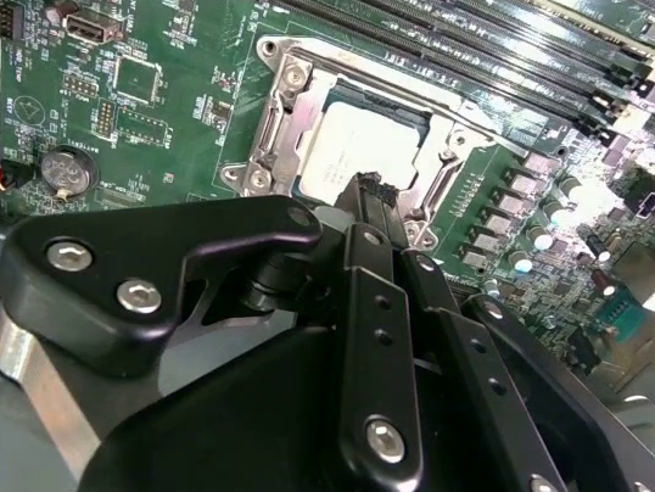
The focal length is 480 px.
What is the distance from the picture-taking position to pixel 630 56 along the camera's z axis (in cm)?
17.1

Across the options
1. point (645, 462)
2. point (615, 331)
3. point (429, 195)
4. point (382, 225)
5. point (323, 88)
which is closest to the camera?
point (645, 462)

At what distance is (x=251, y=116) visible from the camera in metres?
0.19

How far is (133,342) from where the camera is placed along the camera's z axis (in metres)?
0.07

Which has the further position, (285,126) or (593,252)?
(593,252)

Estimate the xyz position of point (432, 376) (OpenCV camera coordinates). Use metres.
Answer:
(0.020, 0.025, 0.093)

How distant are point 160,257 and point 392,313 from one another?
4.4cm

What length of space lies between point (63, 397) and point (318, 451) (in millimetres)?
37

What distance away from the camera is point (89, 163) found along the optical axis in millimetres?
204

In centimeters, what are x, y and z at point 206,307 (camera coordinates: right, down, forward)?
(-2.5, 1.3, 10.2)

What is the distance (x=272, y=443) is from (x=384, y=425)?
1.6 centimetres

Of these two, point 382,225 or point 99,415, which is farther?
point 382,225

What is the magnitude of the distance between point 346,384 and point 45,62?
0.599 ft

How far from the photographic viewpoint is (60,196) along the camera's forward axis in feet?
0.68

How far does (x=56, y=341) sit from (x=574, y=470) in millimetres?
96

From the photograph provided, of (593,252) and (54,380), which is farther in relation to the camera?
(593,252)

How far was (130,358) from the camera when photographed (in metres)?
0.07

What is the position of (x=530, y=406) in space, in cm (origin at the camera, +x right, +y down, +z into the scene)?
(4.4, 3.5, 10.5)

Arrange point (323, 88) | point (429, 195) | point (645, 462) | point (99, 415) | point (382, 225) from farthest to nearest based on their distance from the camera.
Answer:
point (429, 195) > point (323, 88) > point (382, 225) > point (645, 462) > point (99, 415)

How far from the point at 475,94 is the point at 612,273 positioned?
0.12 meters

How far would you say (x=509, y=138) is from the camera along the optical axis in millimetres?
195

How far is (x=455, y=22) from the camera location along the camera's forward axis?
0.554 feet

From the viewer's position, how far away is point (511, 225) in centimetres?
21.8
